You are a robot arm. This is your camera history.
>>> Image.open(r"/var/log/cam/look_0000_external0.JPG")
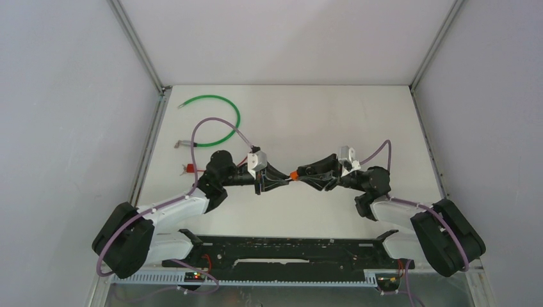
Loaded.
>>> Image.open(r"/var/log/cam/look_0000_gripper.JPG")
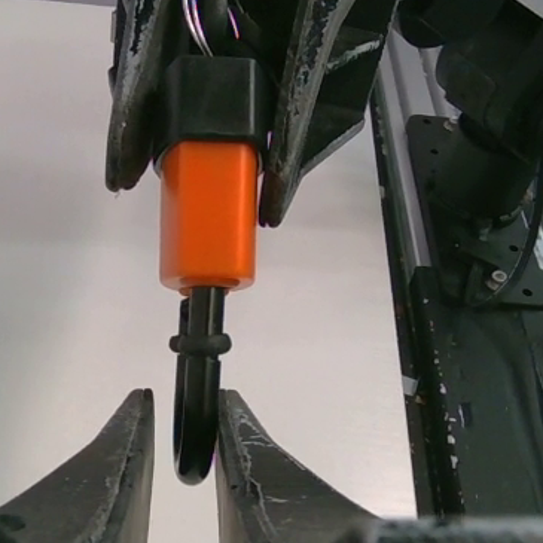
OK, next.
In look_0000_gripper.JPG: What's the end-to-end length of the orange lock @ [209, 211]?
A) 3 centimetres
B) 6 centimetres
A
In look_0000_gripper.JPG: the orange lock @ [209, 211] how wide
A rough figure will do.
2 centimetres.
